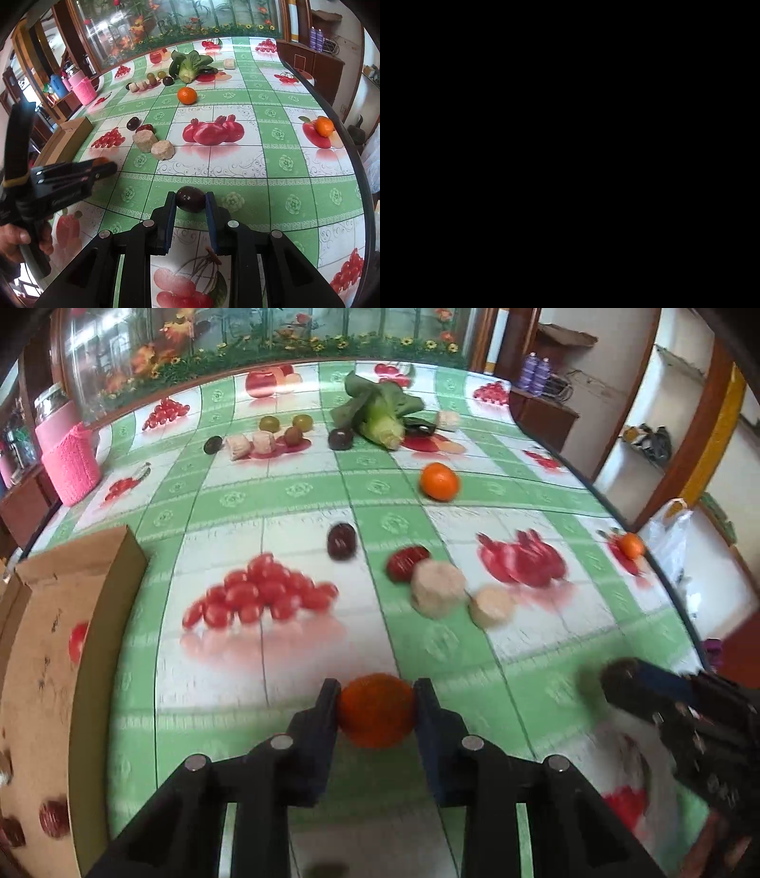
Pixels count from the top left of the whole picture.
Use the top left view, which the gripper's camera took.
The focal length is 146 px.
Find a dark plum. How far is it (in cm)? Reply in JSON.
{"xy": [190, 199], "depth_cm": 11.0}
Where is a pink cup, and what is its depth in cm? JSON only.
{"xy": [83, 91], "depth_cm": 41.3}
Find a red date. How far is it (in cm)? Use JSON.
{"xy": [146, 127], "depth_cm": 21.4}
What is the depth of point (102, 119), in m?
0.317
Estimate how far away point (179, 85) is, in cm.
32.1
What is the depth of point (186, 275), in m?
0.102
